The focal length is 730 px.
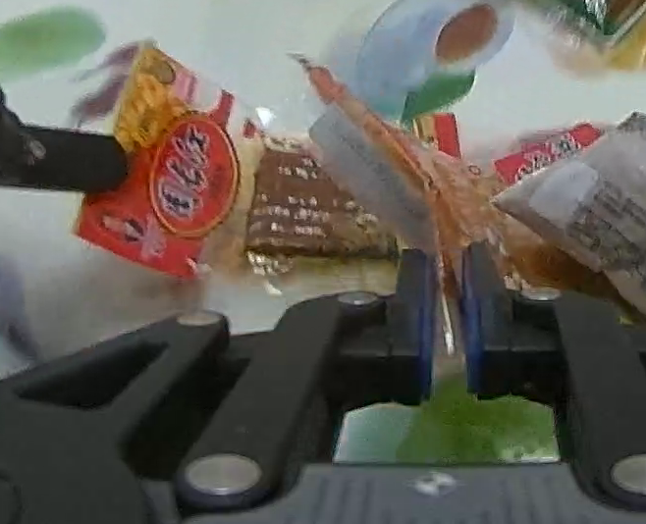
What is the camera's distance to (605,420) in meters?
0.07

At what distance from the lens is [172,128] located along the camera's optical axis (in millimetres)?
217

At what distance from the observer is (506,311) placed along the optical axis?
0.10 m

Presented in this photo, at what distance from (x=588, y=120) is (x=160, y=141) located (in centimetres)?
17.6

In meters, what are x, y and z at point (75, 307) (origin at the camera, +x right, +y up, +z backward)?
(-0.097, -0.021, -0.277)

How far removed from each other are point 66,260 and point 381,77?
16.3 centimetres

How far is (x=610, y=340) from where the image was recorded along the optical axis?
8.3cm

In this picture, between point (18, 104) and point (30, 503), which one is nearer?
point (30, 503)

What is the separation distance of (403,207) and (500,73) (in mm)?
186

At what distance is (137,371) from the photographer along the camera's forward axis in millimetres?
87

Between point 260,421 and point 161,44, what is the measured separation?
13.43 inches

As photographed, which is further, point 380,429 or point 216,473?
point 380,429

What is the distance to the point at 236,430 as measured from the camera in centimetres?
7.1

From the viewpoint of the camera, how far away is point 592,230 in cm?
15.7

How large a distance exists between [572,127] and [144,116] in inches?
6.83

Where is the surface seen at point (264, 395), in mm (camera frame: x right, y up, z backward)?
(-6, -14, -77)

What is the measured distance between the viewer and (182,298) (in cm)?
25.4

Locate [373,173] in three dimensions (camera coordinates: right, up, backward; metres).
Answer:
(0.011, 0.020, -0.160)

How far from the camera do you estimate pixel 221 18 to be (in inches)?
15.12

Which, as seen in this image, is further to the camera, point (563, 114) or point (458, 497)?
point (563, 114)

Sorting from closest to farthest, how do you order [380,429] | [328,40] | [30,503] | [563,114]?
[30,503], [380,429], [563,114], [328,40]

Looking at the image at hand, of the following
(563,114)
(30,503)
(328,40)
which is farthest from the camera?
(328,40)
